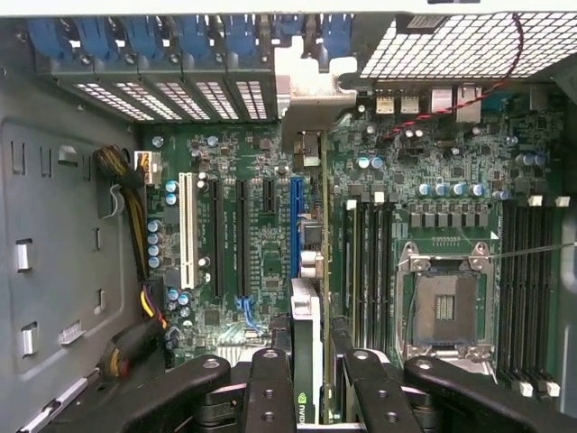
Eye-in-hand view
camera depth of the spot at <561, 56> (cm): 19.5
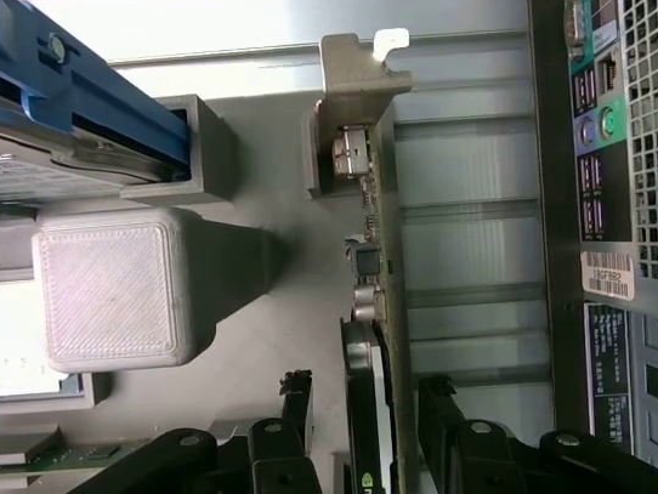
camera depth of the spot at <306, 3> (cm): 22.5
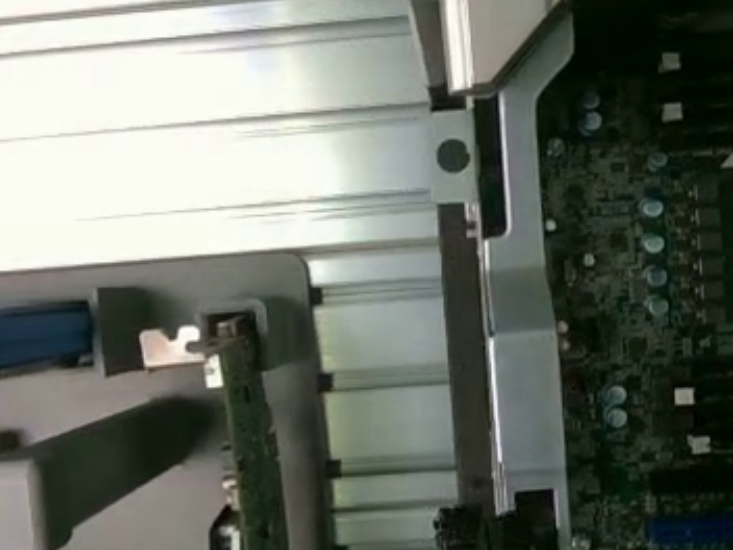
camera depth of the spot at <215, 284> (cm): 38.3
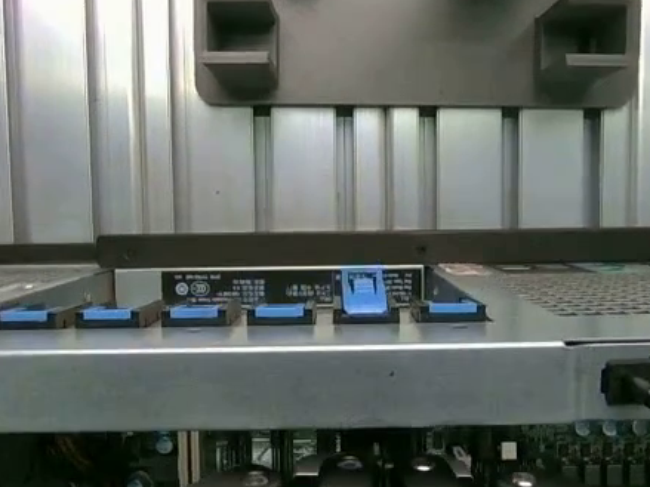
camera depth of the spot at <403, 173> (cm): 28.1
